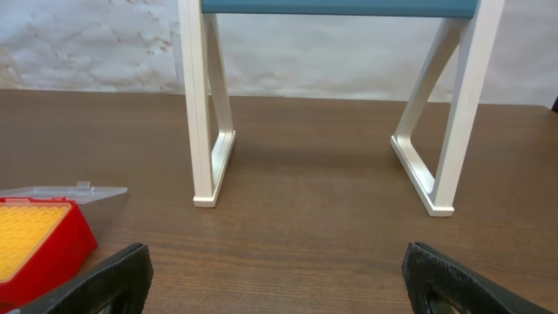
(1) How much left-right adjustment before the fingers are lined up with the box at (36, 235)? (Unit: millimeters) Roughly is fine.
Solution: Measured sideways from the fingers, the position of the box at (36, 235) is 206 mm left.
(2) How long is a straight line from the fingertips to the stand at (200, 131)? (Unit: millimeters) Roughly is fine.
Solution: Measured at the fingertips, my distance to the stand at (200, 131) is 238 mm.
(3) How far must I push the gripper forward so the fingertips line up with the box at (36, 235)? (Unit: millimeters) Roughly is fine.
Solution: Ignoring sideways offset, the box at (36, 235) is ahead of the fingertips along the approach axis by 103 mm.
